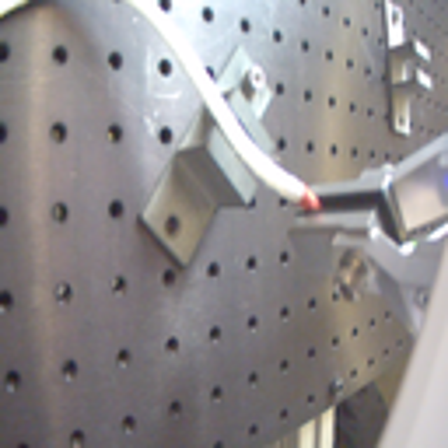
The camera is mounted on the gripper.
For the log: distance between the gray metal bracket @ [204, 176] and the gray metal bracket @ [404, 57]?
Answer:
0.222 metres.
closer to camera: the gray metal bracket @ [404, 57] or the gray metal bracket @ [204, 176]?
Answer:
The gray metal bracket @ [204, 176].
